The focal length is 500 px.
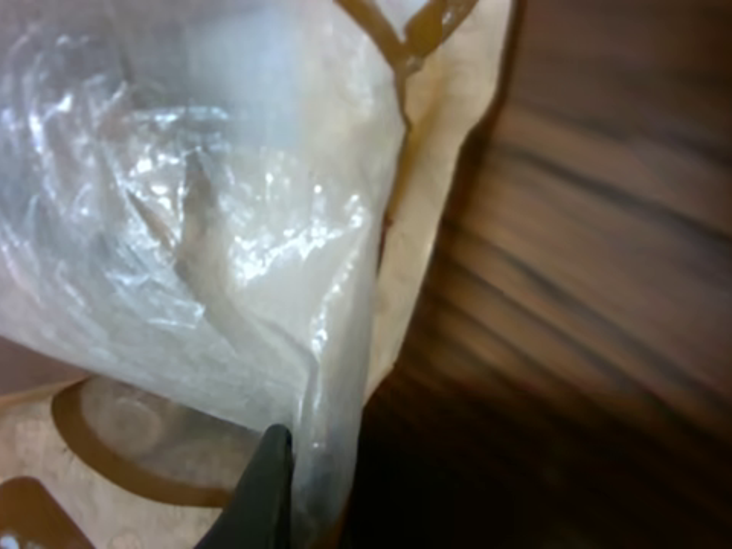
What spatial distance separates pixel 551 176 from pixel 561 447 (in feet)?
0.122

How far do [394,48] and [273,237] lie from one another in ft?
0.138

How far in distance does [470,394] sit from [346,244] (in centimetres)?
3.2

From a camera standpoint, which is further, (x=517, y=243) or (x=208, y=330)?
(x=208, y=330)

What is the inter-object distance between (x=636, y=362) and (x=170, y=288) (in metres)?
0.096

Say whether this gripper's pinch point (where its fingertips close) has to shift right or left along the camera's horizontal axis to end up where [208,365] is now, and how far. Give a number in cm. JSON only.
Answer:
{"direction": "left", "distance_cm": 3.0}

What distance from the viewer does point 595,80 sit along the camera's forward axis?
0.058 meters

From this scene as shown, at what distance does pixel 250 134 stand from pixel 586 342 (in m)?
0.069

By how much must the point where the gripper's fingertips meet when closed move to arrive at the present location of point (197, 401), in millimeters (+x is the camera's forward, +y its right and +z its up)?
(24, -34, 3)

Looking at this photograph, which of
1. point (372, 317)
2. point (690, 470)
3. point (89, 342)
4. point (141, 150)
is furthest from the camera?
point (89, 342)

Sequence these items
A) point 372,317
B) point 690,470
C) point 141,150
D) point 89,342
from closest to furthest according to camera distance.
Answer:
point 690,470, point 372,317, point 141,150, point 89,342

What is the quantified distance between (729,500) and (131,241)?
4.71 inches

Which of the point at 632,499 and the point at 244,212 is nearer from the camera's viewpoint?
the point at 632,499

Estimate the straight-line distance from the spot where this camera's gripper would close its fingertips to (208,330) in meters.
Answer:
0.040

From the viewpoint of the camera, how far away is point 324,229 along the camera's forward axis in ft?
0.296

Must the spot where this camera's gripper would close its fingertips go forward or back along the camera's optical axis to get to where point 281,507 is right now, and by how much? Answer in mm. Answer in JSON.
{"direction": "back", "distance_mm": 30}

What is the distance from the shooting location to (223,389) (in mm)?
114

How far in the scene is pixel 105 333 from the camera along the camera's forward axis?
5.14 inches

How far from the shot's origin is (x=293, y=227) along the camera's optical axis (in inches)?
3.72

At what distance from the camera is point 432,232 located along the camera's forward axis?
76mm

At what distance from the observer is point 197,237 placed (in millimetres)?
108

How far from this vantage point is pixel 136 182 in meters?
0.113

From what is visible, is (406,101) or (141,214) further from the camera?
(141,214)

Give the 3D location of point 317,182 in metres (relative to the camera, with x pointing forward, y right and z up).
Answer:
(0.089, -0.009, 0.017)

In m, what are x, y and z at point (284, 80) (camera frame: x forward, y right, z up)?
(0.087, -0.015, 0.035)

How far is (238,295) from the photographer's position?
0.105 meters

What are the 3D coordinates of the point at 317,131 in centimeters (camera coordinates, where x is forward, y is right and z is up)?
(8.6, -0.9, 2.5)
